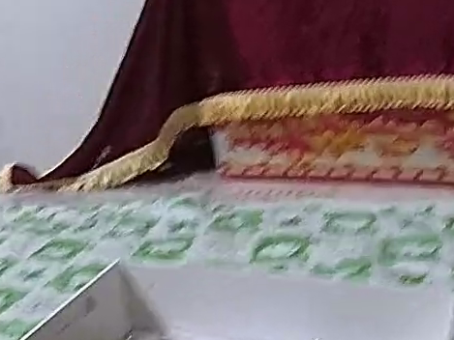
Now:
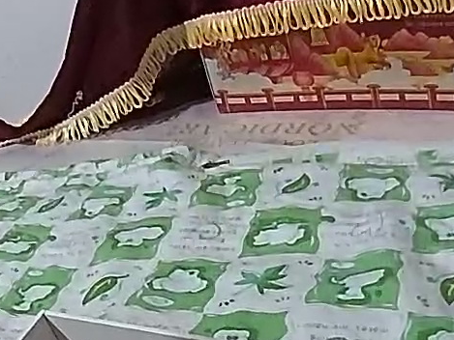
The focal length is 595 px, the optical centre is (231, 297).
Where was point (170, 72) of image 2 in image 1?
[181, 145]
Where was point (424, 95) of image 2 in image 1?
[389, 172]
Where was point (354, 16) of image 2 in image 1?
[341, 105]
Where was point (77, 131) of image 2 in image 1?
[98, 183]
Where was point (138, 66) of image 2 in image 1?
[159, 132]
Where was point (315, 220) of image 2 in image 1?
[305, 242]
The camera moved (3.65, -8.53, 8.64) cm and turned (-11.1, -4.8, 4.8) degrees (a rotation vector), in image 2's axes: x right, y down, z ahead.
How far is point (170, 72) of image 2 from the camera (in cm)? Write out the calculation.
In image 1: (181, 145)
Lens distortion: too large to triangulate
Estimated depth ≈ 54.2 cm
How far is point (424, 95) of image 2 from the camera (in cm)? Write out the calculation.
In image 1: (389, 172)
Lens distortion: too large to triangulate
Estimated depth ≈ 43.2 cm
